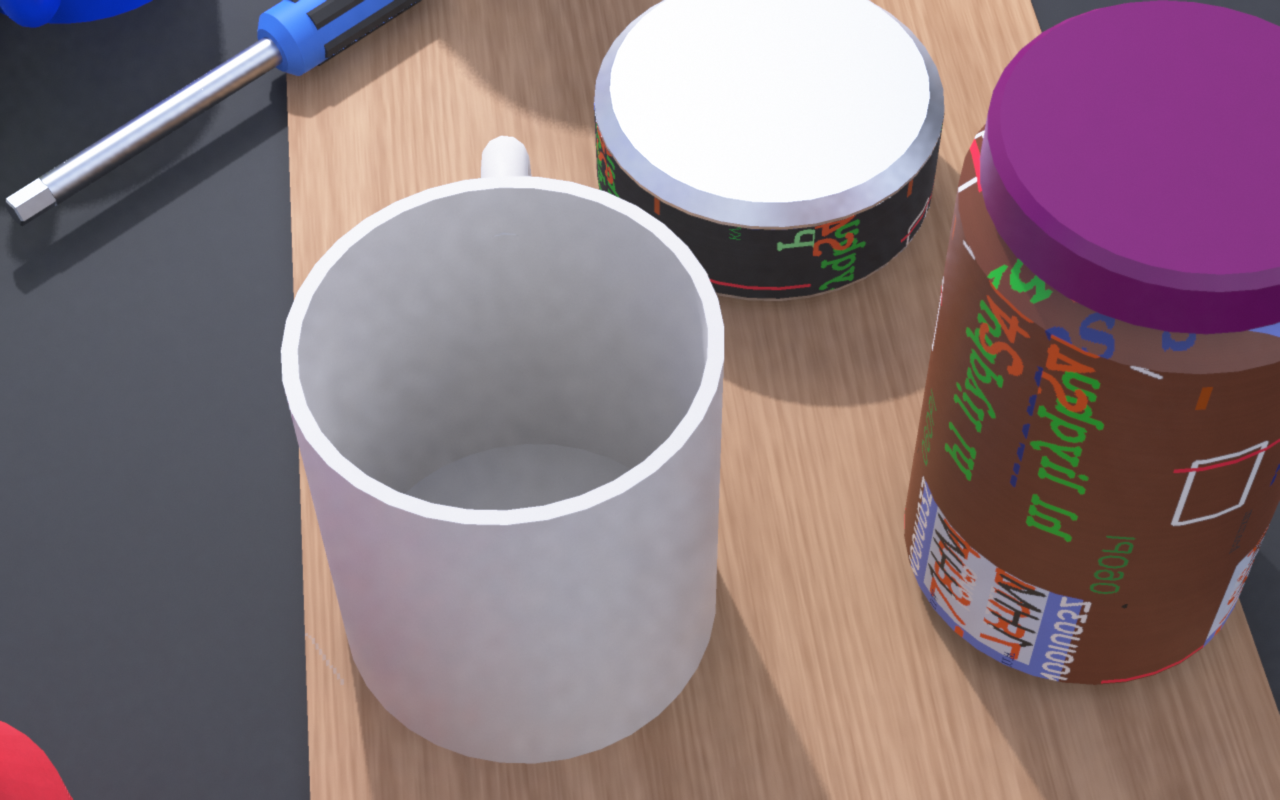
**Question:** Any idea how far the jar at x=1108, y=348 is from the can at x=773, y=137? [inches] Reply in plain English.
**Answer:** Approximately 6.2 inches.

**Question:** So how far away from us is the mug at x=512, y=406 in this picture? [inches] Reply in plain English.
**Answer:** Roughly 18.1 inches.

**Question:** What distance separates the can at x=773, y=137 from the camera? [inches] Reply in plain English.
**Answer:** Depth: 19.2 inches.

